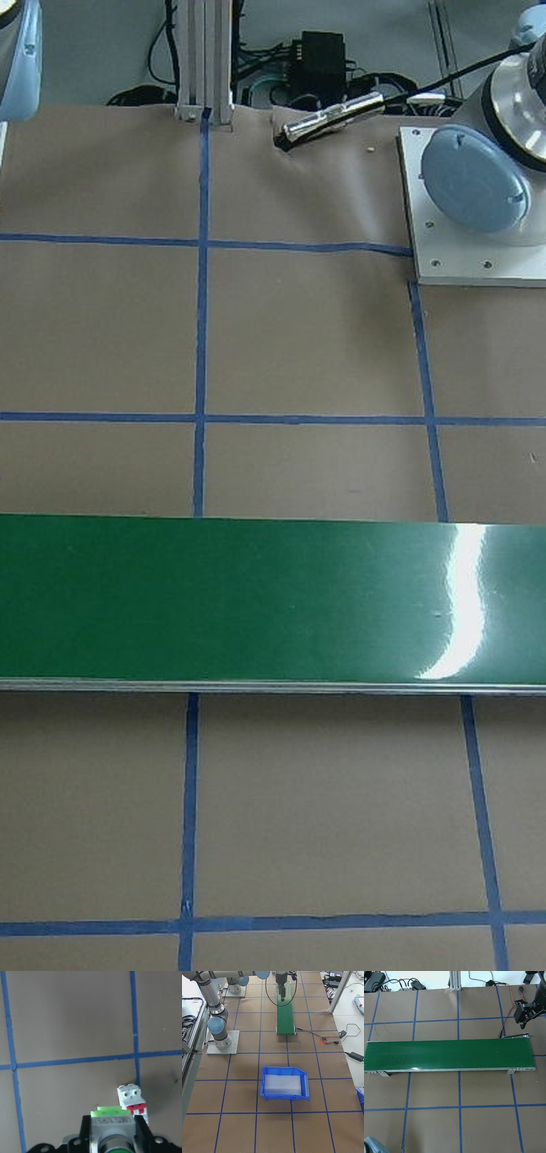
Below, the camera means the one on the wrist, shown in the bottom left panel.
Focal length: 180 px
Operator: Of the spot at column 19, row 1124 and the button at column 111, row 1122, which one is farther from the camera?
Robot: spot at column 19, row 1124
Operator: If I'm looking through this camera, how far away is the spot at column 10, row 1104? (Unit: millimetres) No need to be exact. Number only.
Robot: 349
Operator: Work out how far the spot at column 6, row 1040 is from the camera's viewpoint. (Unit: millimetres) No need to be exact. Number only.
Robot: 337
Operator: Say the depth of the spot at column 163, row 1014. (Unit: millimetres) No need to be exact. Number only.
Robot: 335
